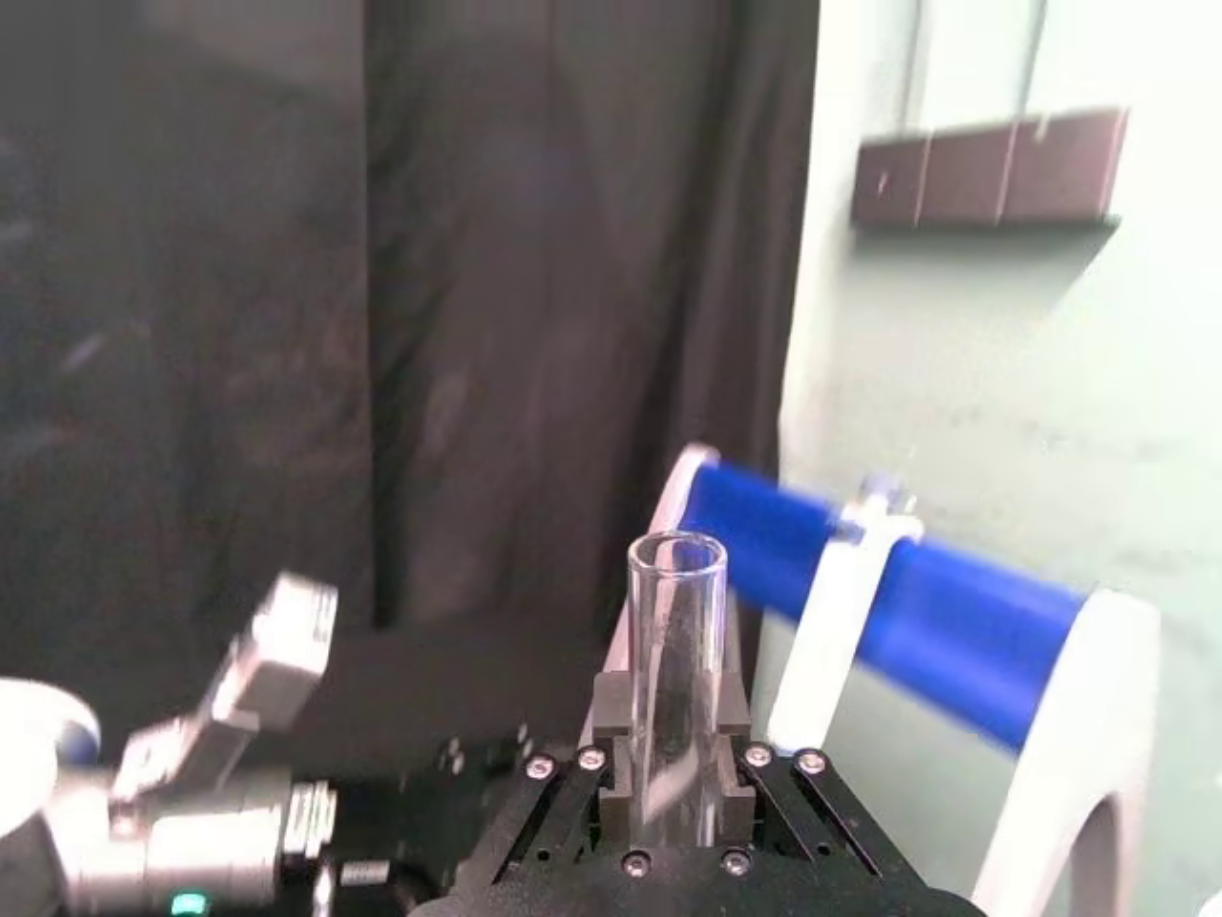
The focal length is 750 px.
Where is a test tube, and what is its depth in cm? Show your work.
Pixel: (680, 715)
Endpoints: (632, 688), (718, 688)
Size in pixels = 718 - 632 = 86 px
Real size ≈ 1.6 cm
Distance = focal length * real size / size in pixels = 750 * 1.6 / 86 = 14.0 cm
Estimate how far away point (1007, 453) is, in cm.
72.9
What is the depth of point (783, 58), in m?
0.795
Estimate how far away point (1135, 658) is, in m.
0.287
